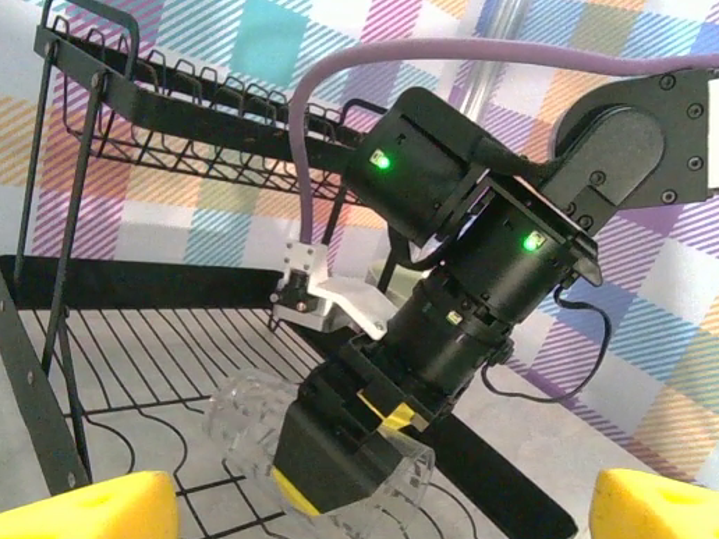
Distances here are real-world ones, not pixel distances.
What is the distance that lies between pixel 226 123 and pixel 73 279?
0.278m

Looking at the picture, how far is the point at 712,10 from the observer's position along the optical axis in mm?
680

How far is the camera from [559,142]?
0.254 meters

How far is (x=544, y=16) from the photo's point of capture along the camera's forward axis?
855 millimetres

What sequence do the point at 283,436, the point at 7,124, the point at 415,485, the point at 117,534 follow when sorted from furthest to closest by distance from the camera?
the point at 7,124
the point at 415,485
the point at 283,436
the point at 117,534

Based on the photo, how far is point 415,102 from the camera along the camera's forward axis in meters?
0.278

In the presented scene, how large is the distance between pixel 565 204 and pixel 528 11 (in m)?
0.753

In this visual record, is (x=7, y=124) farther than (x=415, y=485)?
Yes

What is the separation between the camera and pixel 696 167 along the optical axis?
238 mm

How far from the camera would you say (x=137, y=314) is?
556mm

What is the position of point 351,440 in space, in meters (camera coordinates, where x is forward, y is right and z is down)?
(0.265, -0.004, 0.084)

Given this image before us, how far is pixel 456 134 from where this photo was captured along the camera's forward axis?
274 millimetres

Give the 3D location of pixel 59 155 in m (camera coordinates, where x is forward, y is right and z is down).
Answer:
(0.586, -0.314, -0.119)

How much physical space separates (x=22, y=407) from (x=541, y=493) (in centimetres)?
37.4

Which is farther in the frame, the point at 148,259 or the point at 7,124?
the point at 148,259

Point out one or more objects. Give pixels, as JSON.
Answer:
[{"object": "clear glass tumbler", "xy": [241, 419]}]

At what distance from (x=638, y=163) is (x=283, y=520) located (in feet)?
1.027

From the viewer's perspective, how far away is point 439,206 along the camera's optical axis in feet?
0.906
